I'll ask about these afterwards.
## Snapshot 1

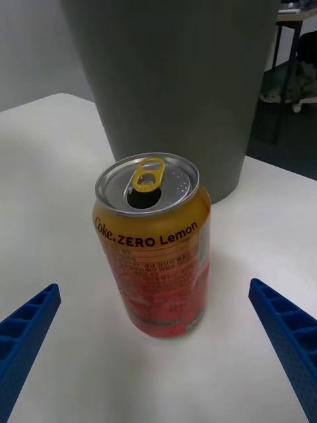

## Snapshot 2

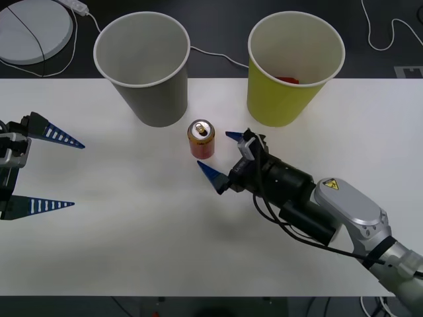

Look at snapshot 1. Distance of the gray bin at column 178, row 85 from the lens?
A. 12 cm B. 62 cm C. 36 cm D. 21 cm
D
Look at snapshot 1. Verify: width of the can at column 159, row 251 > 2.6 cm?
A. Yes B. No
A
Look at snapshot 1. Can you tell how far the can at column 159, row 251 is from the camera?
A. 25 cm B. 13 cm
B
